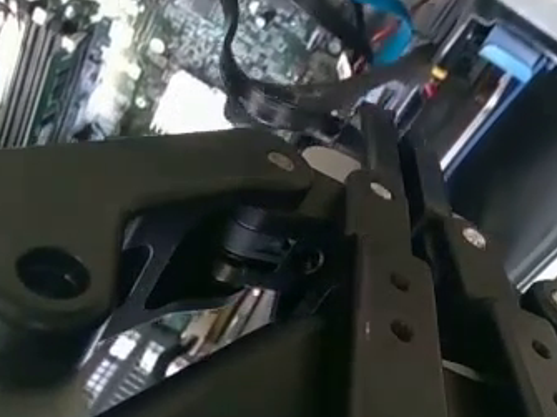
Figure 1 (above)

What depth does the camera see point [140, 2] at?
0.37 meters

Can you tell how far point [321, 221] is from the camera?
0.11 meters

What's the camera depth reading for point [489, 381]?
0.09 meters

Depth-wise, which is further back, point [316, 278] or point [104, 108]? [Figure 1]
point [104, 108]

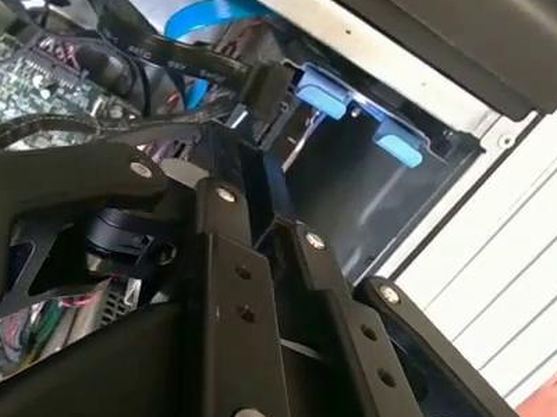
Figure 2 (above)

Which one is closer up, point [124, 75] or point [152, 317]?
point [152, 317]

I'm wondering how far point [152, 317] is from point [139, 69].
0.24 meters

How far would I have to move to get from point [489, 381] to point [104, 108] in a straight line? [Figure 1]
0.37 meters

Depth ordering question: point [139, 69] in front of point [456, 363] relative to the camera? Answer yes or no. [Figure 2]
no

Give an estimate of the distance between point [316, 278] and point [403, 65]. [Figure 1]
0.10 meters

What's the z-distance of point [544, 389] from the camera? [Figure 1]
0.08 meters

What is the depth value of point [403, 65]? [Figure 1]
0.19 meters

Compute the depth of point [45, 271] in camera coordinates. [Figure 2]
0.10 meters

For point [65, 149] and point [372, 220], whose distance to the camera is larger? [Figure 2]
point [372, 220]

